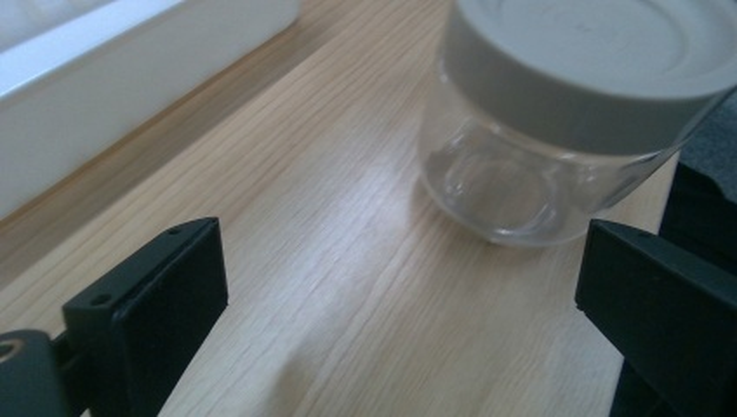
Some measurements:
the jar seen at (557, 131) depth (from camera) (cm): 9.6
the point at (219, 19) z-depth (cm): 18.3
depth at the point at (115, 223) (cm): 16.2
